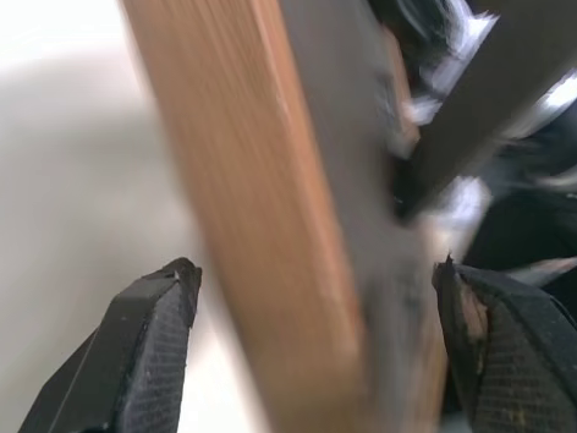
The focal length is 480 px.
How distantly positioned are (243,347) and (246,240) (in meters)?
0.02

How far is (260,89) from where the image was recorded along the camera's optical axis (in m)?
0.07

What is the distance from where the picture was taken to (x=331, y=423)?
8.4 centimetres

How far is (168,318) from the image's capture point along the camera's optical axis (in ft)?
0.28

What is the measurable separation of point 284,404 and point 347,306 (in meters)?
0.02

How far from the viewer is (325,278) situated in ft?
0.26

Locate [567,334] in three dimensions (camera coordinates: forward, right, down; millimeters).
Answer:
(69, 40, 17)

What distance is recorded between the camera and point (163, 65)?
7.6cm

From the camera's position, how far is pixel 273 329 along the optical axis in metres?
0.08

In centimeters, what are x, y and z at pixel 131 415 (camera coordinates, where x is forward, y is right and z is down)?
(6.2, -2.1, 2.6)

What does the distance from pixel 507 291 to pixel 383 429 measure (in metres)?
0.04

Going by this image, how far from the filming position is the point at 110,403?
60mm

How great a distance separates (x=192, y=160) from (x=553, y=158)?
0.28 metres

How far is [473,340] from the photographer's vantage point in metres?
0.08

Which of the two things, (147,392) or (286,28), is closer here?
(147,392)

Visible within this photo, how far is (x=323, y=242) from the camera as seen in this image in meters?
0.08

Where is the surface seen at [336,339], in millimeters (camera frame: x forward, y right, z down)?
(80, 8, 20)
